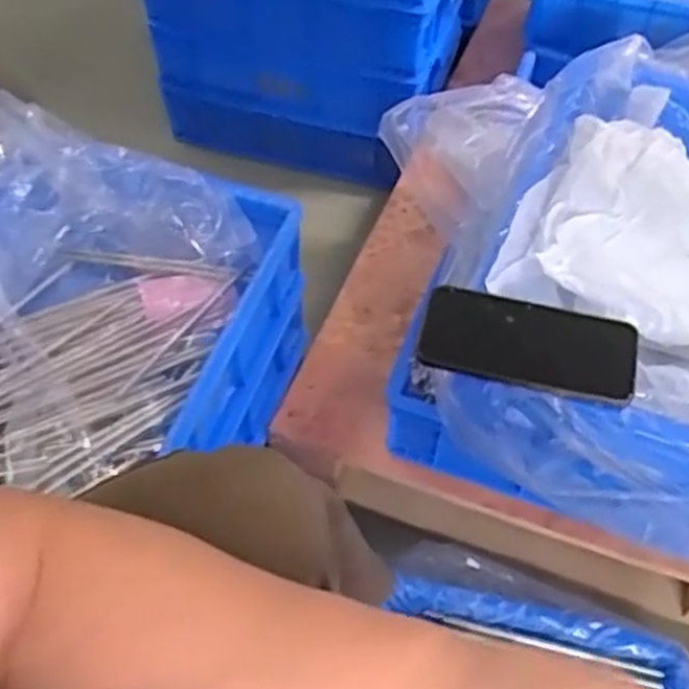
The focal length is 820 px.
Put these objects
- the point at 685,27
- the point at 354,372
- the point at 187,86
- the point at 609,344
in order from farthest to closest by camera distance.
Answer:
the point at 187,86 → the point at 685,27 → the point at 354,372 → the point at 609,344

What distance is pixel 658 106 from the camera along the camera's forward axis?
75.7 cm

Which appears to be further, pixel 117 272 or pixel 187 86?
pixel 187 86

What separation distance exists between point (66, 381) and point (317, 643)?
0.49 meters

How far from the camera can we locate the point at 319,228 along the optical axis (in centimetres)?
126.7

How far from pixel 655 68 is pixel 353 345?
433mm

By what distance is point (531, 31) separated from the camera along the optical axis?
1.10m

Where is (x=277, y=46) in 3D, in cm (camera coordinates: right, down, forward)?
(-8.7, -39.5, 109.4)

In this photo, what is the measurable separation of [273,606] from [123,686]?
6.8cm

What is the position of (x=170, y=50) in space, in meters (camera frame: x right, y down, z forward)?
(-0.237, -0.405, 1.147)

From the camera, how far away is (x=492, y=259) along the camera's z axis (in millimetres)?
653

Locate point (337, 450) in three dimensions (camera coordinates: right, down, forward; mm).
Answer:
(-6, 111, 866)

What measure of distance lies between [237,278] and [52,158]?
204mm

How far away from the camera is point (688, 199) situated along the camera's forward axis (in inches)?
26.18

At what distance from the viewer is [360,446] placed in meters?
0.86

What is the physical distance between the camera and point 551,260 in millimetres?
654

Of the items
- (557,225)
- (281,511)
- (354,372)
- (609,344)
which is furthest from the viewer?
(354,372)

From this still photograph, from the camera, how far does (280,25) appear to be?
106.7 centimetres

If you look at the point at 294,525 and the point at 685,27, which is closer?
the point at 294,525

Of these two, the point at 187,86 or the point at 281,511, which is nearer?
the point at 281,511

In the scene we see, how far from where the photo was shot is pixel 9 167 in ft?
2.58

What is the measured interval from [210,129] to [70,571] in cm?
97.6

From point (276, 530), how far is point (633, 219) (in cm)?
42.5
